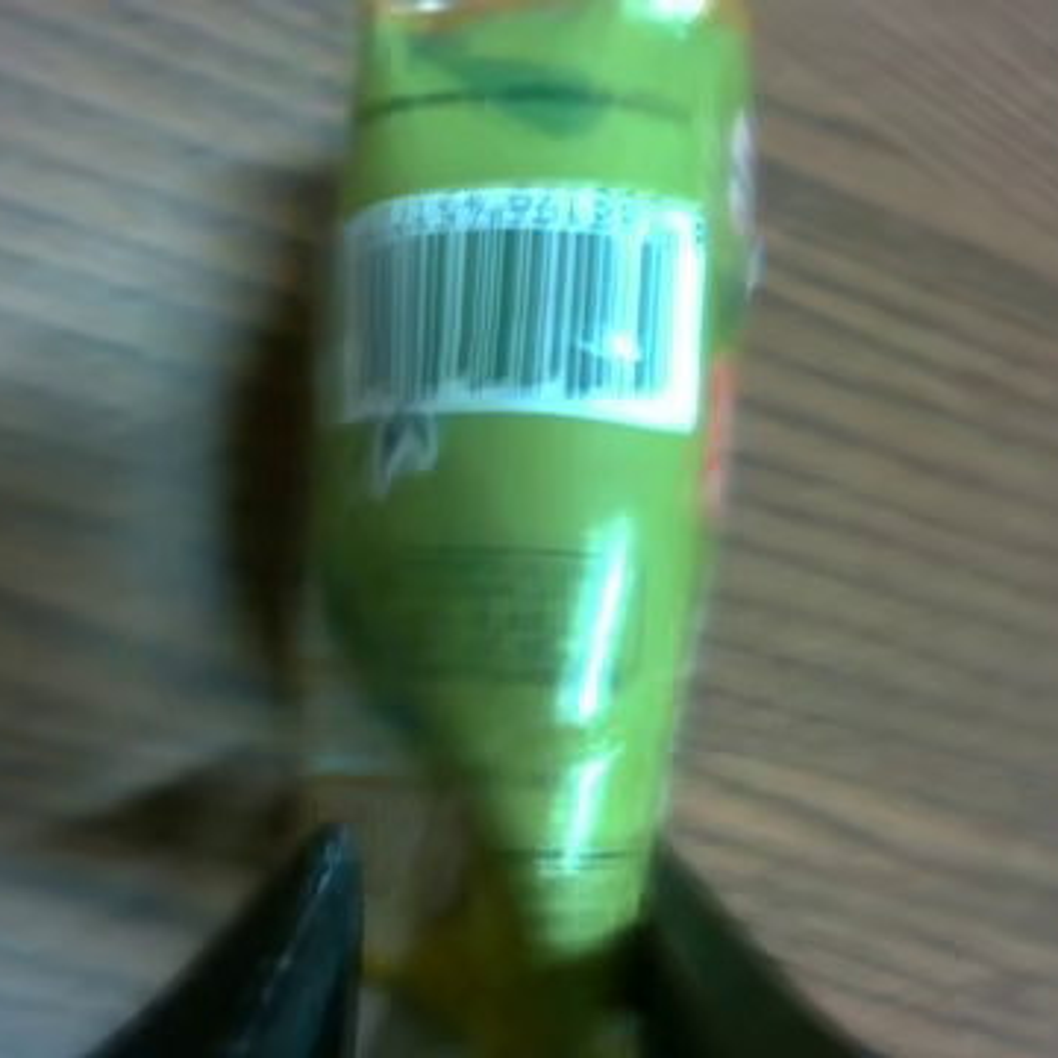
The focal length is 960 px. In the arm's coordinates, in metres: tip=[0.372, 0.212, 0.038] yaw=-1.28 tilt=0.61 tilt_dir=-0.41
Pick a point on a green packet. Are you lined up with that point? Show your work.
Green packet: pixel (548, 248)
Spot straight below the gripper: (474, 875)
Gap right in the image ~ 0.000 m
Gap up in the image ~ 0.059 m
Image right, in the arm's axes = (cos(yaw), sin(yaw)) = (cos(-1.28), sin(-1.28)) = (0.287, -0.958)
Image up, in the arm's axes = (-sin(yaw), cos(yaw)) = (0.958, 0.287)
Move = gap right * image right + gap up * image up = 0.000 * (0.287, -0.958) + 0.059 * (0.958, 0.287) = (0.057, 0.017) m
Goal = tip + move = (0.372, 0.212) + (0.057, 0.017) = (0.429, 0.229) m
Length of the move = sqrt(0.057**2 + 0.017**2) = 0.059 m
Lined up (within 0.02 m)? 0.059 >= 0.02, so no
